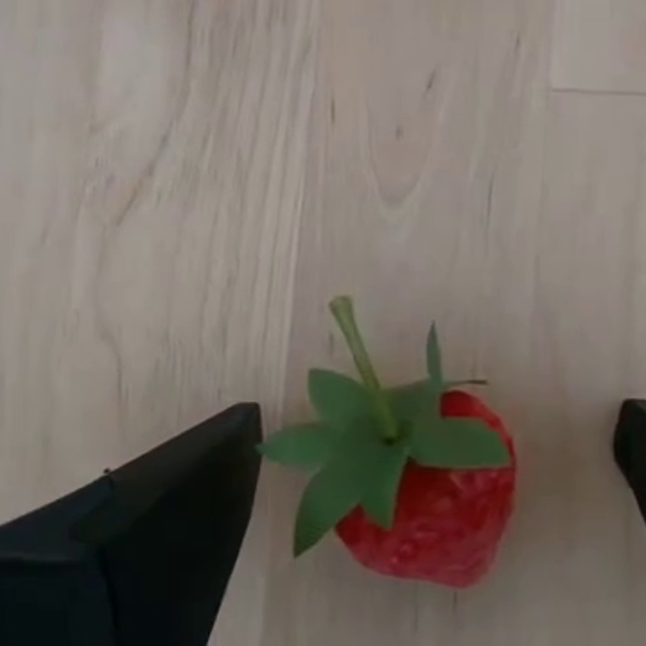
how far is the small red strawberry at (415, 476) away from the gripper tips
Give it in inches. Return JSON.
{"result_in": 1.2}
